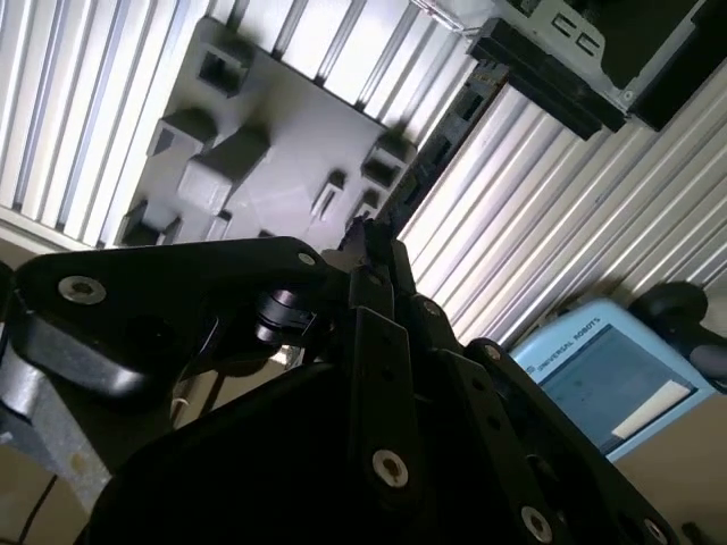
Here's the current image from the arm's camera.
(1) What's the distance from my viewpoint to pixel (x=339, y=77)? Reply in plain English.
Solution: I'd say 37.1 cm.
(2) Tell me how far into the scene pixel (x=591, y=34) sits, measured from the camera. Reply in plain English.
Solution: Roughly 20.6 cm.
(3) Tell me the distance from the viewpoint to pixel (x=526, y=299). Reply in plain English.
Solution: 46.9 cm.
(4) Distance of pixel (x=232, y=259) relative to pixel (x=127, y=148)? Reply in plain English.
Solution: That's roughly 36.9 cm.
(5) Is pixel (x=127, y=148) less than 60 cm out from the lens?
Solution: yep
